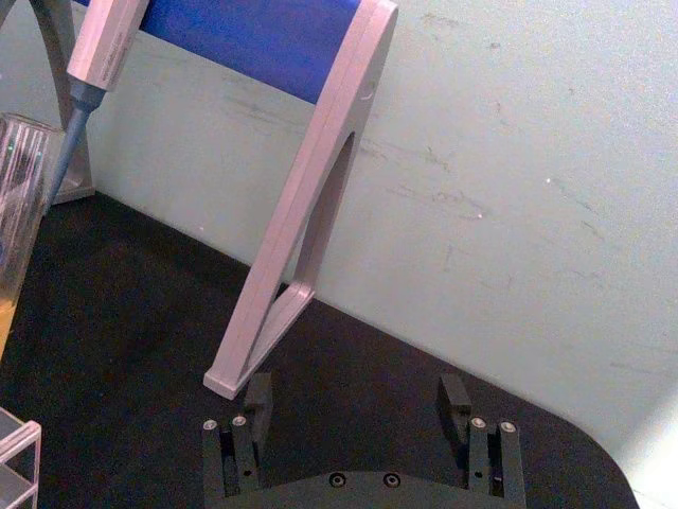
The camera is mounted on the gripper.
* **camera proximity the spot at column 565, row 243 vs the test tube near column 17, row 211:** test tube near column 17, row 211
* **how much farther the spot at column 156, row 133 is than the spot at column 30, row 276 (mm):** 112
* **the spot at column 422, row 295 observed depth (mm):** 421
* **Euclidean distance the test tube near column 17, row 211 to the spot at column 422, row 295 (mm):** 346
* **camera-to-spot at column 167, row 56 distance (mm):** 416
* **distance from the spot at column 300, row 398 to the spot at column 167, row 56 (mm):** 354
* **depth at the spot at column 81, row 364 (mm):** 280
* **d(the spot at column 156, row 133, the spot at column 30, row 276) (mm):** 194
